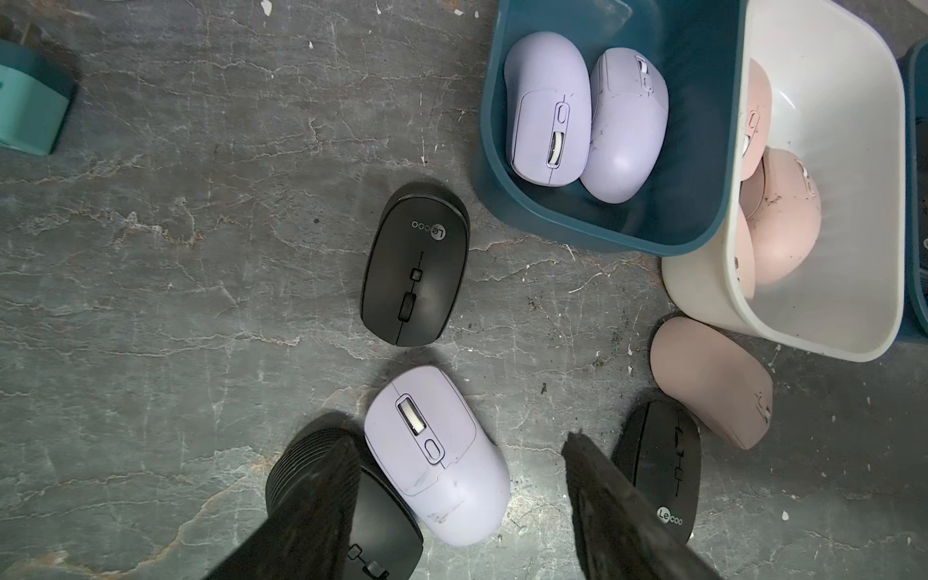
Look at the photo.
Moving straight along its axis, the tool tip reaches the level of the lavender mouse at column 434, row 455 after 5.7 centimetres.
Measured against the claw, the lavender mouse at column 434, row 455 lies left.
